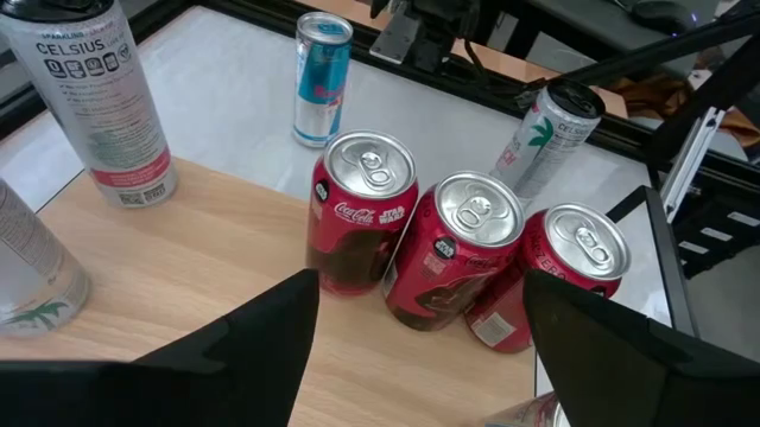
Follow the gripper's pointing line: does it get within 0.86 cm of the red Coke can @ <365, 190>?
=> No.
Is the gripper going to be short of the blue Red Bull can @ <325, 31> even after moving 40 cm in the direction it points?
=> No.
Q: in the end effector's frame, how should the end effector translate to align with the black-topped can @ <563, 118> (centimetres)? Positive means left and up.
=> (-14.4, 2.4)
